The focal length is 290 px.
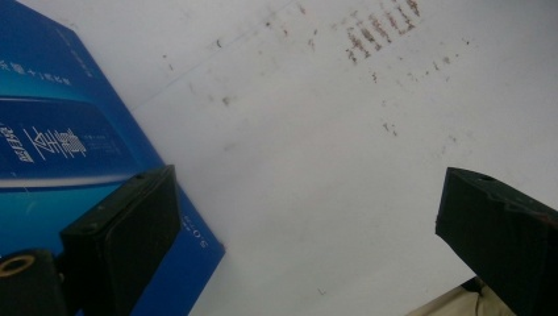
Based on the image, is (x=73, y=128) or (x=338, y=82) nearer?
(x=73, y=128)

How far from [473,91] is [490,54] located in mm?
34

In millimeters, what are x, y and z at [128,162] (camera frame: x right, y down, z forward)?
(-110, 3, 207)

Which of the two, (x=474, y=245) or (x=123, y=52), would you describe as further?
(x=123, y=52)

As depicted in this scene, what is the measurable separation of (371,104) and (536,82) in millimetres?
141

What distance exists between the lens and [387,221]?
0.851 ft

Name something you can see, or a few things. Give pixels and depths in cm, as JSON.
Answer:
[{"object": "box", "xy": [59, 144], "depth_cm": 15.8}]

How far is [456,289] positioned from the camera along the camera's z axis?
263 mm

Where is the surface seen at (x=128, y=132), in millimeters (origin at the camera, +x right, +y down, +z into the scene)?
(-124, -21, 233)

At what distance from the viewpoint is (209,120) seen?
257 millimetres

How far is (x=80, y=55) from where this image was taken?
9.31 inches

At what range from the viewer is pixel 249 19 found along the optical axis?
9.79 inches

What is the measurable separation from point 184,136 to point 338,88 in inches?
5.67

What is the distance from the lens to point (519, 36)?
0.242m

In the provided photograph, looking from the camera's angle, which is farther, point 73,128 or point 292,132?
point 292,132

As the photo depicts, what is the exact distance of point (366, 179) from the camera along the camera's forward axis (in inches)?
10.11

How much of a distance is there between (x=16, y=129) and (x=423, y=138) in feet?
0.918

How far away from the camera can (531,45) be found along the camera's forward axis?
242 mm
